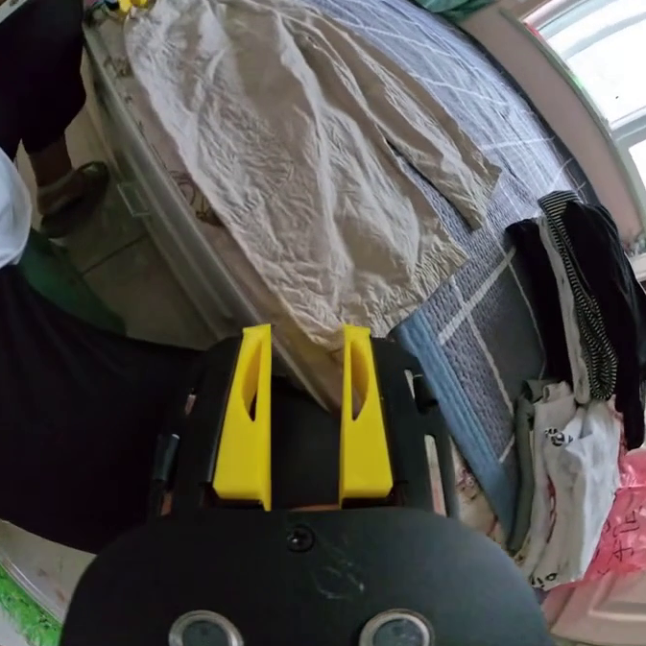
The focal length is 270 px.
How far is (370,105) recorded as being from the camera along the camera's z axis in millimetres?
269

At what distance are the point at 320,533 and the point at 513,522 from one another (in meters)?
0.438

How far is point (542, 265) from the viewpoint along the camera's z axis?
1.115ft

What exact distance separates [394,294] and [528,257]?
322 mm

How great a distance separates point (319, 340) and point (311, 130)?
17.3 cm

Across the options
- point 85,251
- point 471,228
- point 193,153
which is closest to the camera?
point 193,153

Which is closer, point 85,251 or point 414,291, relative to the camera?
point 414,291

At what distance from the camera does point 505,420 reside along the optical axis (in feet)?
0.903

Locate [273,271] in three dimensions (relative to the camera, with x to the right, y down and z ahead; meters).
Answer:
(-0.035, -0.037, 0.186)

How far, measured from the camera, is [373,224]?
214 mm

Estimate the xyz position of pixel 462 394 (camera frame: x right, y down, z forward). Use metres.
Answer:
(0.142, 0.072, 0.247)

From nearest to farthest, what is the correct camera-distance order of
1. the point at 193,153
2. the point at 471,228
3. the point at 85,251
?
the point at 193,153, the point at 471,228, the point at 85,251

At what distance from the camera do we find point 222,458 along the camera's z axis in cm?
6.3

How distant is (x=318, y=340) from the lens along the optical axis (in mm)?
187

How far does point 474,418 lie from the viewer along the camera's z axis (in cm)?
25.1

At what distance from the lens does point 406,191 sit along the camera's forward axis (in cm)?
25.2

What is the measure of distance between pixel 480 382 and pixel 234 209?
0.956 feet

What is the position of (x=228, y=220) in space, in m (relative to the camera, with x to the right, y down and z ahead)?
(-0.067, -0.073, 0.178)

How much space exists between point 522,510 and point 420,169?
47.5 cm

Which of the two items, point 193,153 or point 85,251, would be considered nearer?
point 193,153

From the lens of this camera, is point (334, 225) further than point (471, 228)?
No

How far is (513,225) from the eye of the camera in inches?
14.20

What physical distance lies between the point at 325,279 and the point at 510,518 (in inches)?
16.40
